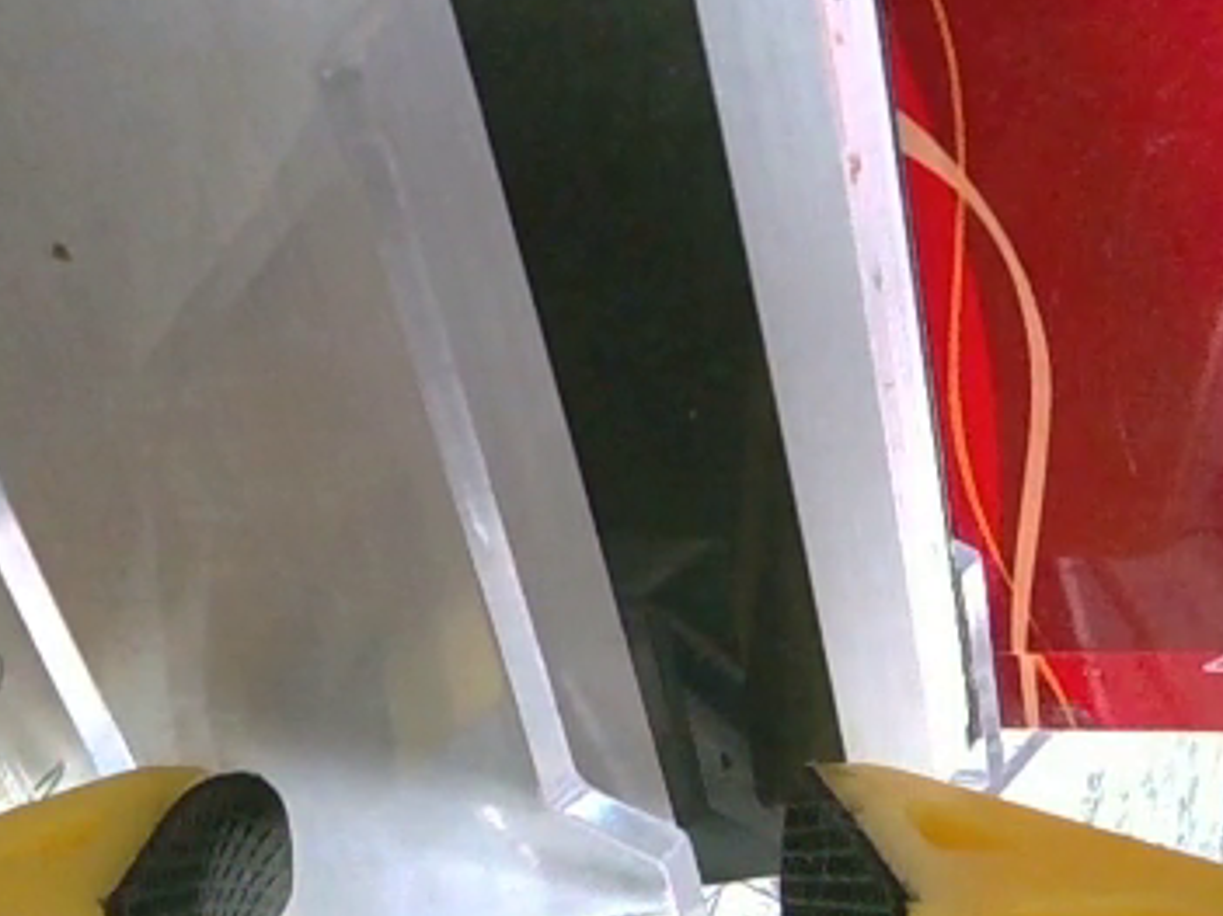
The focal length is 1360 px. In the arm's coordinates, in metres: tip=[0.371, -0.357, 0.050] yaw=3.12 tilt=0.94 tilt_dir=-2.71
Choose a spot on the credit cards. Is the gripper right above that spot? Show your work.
Credit cards: pixel (1085, 120)
Going straight down, the gripper lands at: (512, 826)
Offset right in the image ≈ 0.018 m
Offset up in the image ≈ 0.047 m
Image right, in the arm's axes = (cos(yaw), sin(yaw)) = (cos(3.12), sin(3.12)) = (-1.000, 0.022)
Image up, in the arm's axes = (-sin(yaw), cos(yaw)) = (-0.022, -1.000)
Move = offset right · image right + offset up · image up = 0.018 · (-1.000, 0.022) + 0.047 · (-0.022, -1.000) = (-0.019, -0.047) m
Goal = tip + move = (0.371, -0.357) + (-0.019, -0.047) = (0.352, -0.404) m
Distance to move = √((-0.019)² + (-0.047)²) = 0.051 m
Lined up (within 0.02 m)? 0.051 ≥ 0.02, so no
